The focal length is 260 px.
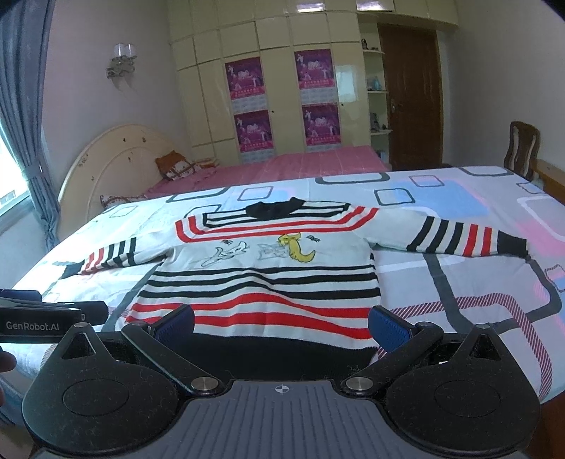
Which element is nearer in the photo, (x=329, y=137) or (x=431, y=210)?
(x=431, y=210)

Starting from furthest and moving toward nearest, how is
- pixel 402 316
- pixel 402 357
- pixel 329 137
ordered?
1. pixel 329 137
2. pixel 402 316
3. pixel 402 357

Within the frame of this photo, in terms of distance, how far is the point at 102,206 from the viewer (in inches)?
57.90

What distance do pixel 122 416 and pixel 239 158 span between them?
3136 mm

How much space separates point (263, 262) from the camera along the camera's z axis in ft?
1.68

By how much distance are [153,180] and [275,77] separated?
1.68m

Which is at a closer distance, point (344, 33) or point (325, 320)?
point (325, 320)

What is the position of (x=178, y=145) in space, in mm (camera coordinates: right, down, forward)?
(-1142, -1082, 2608)

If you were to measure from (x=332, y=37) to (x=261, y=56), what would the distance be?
2.621ft

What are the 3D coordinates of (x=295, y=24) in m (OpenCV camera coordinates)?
(0.133, -2.336, 2.091)

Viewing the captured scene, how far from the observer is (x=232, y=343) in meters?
0.34

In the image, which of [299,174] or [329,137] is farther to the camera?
[329,137]

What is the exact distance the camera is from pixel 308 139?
2.81m

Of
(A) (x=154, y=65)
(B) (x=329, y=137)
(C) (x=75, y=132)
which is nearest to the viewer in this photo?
(C) (x=75, y=132)

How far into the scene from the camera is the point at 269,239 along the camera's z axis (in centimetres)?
58.5

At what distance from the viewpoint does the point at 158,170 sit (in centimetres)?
216.7

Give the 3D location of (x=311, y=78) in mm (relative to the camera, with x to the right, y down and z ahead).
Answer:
(317, -1779, 2436)

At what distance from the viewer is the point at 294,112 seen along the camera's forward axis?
265.2 cm

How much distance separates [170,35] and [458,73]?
3.57 metres

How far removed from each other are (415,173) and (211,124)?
2.58m

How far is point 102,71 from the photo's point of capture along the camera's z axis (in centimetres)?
134.1

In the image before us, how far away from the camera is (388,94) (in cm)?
280.9

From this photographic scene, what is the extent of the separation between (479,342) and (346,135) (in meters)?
3.04
